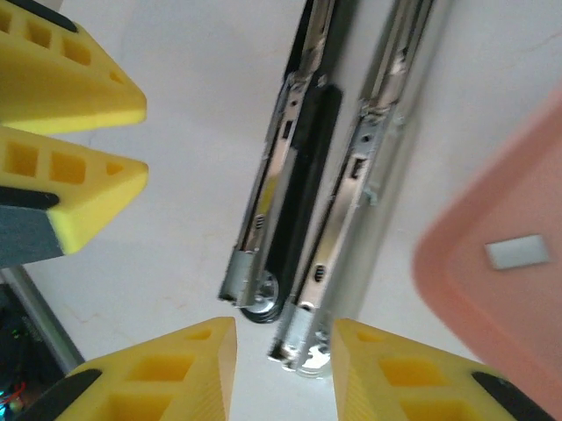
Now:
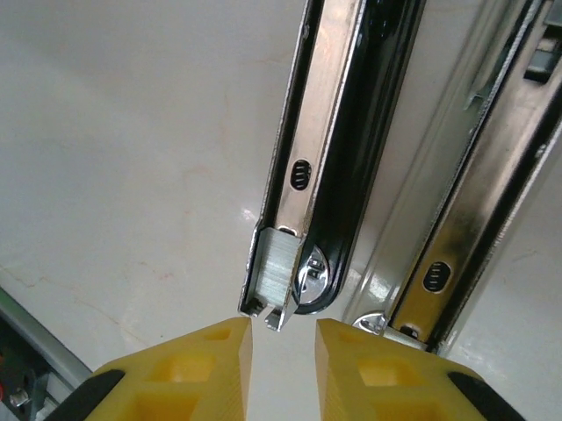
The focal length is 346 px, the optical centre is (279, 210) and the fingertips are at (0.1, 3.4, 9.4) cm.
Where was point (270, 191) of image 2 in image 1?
[245, 229]
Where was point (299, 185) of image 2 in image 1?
[259, 227]
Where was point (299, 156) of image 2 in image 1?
[260, 211]
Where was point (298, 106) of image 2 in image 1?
[263, 183]
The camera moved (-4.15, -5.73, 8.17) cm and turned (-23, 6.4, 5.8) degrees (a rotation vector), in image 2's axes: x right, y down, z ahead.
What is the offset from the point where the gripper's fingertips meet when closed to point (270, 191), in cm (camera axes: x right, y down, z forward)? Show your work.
Match in image 1: (245, 229)
Lens distortion: small
With the camera's turn undone = (245, 229) rotated by (23, -6.4, -5.8) degrees = (196, 90)
Disparity in y = 90 - 191 = -101 px
Pixels from centre = 90 - 210 = -120 px
Depth = (focal length × move down - pixels from centre × move ahead) / disparity = (346 × (-5.73) - (-120) × 8.17) / (-101) = (-1982.58 - (-980.4)) / (-101) = -1002.18 / (-101) = 9.9 cm
Right of the camera = (x - centre x) × depth / focal length = (270 - 279) × 9.9 / 346 = -0.3 cm
Down from the camera = (y - centre y) × depth / focal length = (191 - 210) × 9.9 / 346 = -0.5 cm
Offset = (right, down, depth) - fingertips = (-0.3, -0.5, 9.9) - (0.1, 3.4, 9.4) = (-0.4, -3.9, 0.5) cm
Between the fingers? no
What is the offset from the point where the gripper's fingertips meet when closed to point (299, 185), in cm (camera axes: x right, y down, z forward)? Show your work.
Match in image 1: (259, 227)
Lens distortion: small
With the camera's turn undone = (259, 227) rotated by (23, -6.4, -5.8) degrees = (211, 86)
Disparity in y = 86 - 185 = -99 px
Pixels from centre = 86 - 210 = -124 px
Depth = (focal length × move down - pixels from centre × move ahead) / disparity = (346 × (-5.73) - (-124) × 8.17) / (-99) = (-1982.58 - (-1013.08)) / (-99) = -969.5 / (-99) = 9.8 cm
Right of the camera = (x - centre x) × depth / focal length = (299 - 279) × 9.8 / 346 = 0.6 cm
Down from the camera = (y - centre y) × depth / focal length = (185 - 210) × 9.8 / 346 = -0.7 cm
Offset = (right, down, depth) - fingertips = (0.6, -0.7, 9.8) - (0.1, 3.4, 9.4) = (0.5, -4.1, 0.4) cm
Between the fingers? no
